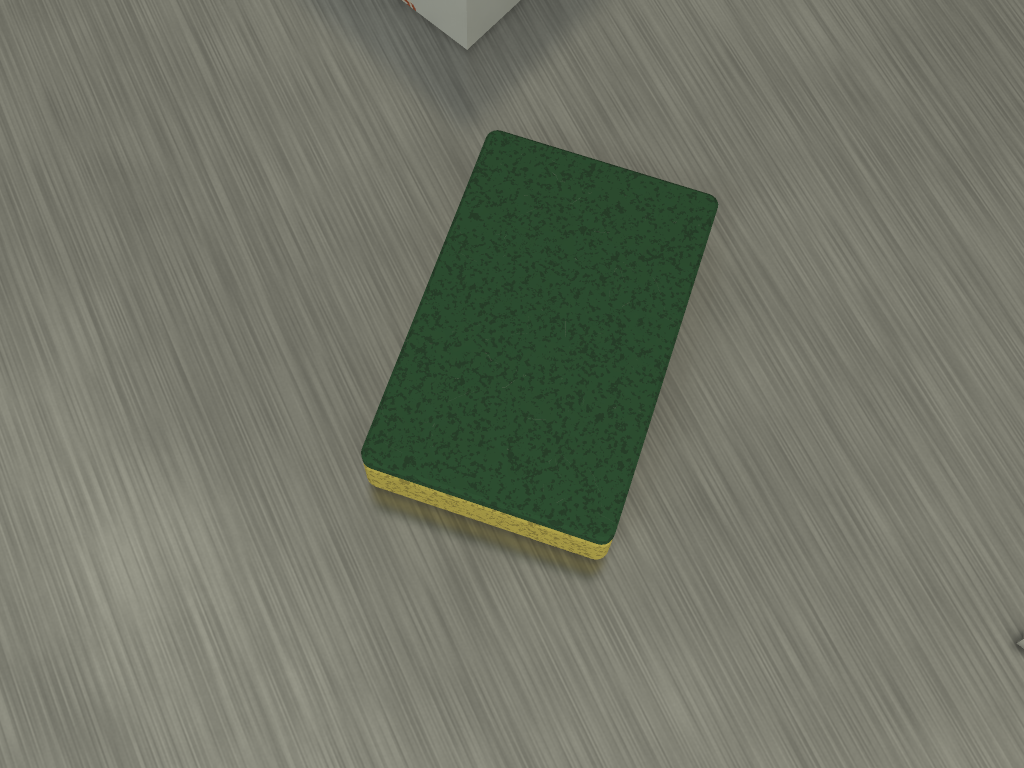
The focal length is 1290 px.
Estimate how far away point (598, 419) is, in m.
0.37
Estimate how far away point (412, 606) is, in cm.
37.0
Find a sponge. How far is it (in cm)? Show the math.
Pixel: (541, 344)
Edge pixels: (478, 520), (598, 160)
Span in pixels = sqrt((598 - 478)**2 + (520 - 160)**2) = 379 px
Actual span ~ 11.7 cm
Distance from the camera = focal length * actual span / span in pixels = 1290 * 11.7 / 379 = 39.8 cm
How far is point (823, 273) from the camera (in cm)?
41.2
